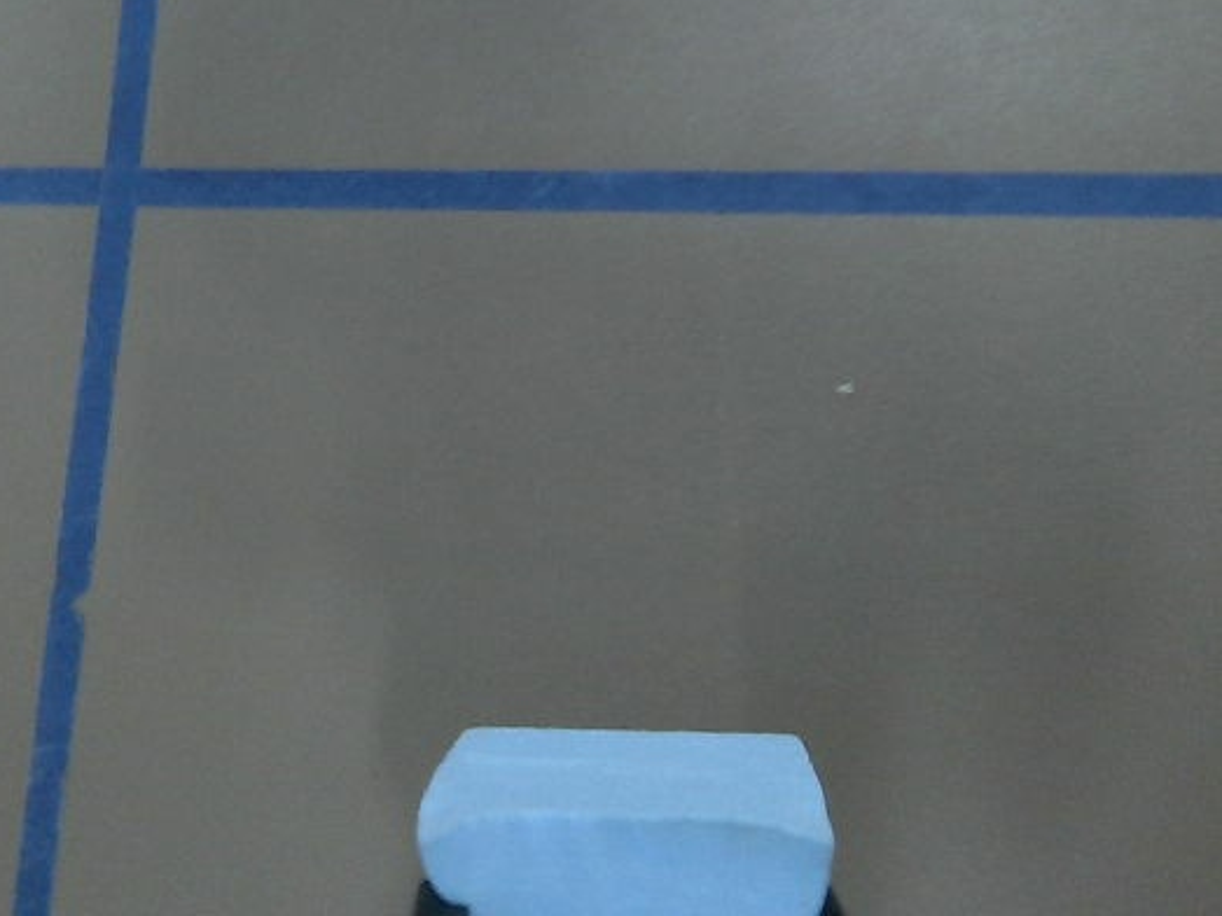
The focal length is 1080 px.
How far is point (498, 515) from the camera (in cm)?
27.0
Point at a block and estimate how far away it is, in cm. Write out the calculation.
Pixel: (540, 821)
Opposite edges: (419, 822), (828, 822)
Size in pixels = 828 - 419 = 409 px
Real size ≈ 5.7 cm
Depth = focal length · real size / size in pixels = 1080 · 5.7 / 409 = 15.1 cm
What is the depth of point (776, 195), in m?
0.27
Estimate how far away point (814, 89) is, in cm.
27.2
